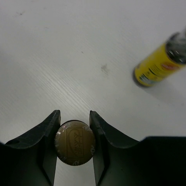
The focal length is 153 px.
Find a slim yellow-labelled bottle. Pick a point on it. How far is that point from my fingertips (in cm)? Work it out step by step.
Where the fingertips would meet: at (74, 113), depth ~ 14.9 cm
Slim yellow-labelled bottle: at (75, 143), depth ~ 9.7 cm
Forward = object depth - fingertip depth = 9.7 - 14.9 = -5.2 cm
Right of the fingertips ~ 0.0 cm
Down from the fingertips ~ 1.2 cm
Straight-line distance = sqrt(forward**2 + right**2 + down**2) = sqrt((-5.2)**2 + 0.0**2 + 1.2**2) = 5.3 cm
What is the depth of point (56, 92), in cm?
26.0
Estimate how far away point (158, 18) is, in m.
0.277
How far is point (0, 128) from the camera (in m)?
0.252
